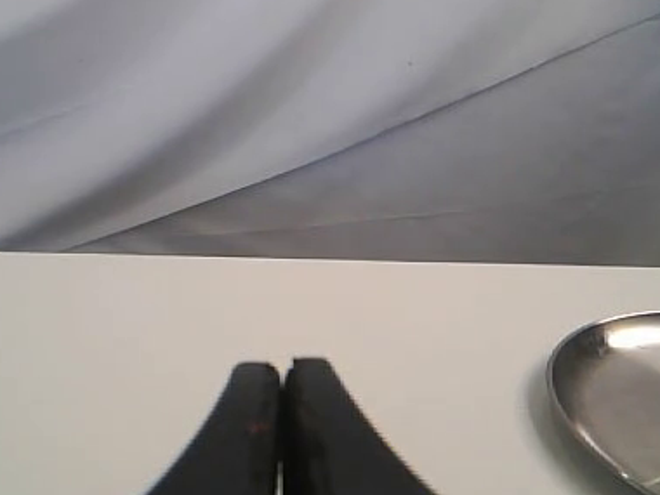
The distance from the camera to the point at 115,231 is 1075 mm.
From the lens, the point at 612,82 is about 1087 mm away.
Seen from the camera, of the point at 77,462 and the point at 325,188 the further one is the point at 325,188.
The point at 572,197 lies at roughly 1152 mm from the camera.
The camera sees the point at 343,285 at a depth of 636 mm.
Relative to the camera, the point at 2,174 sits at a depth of 1001 mm.
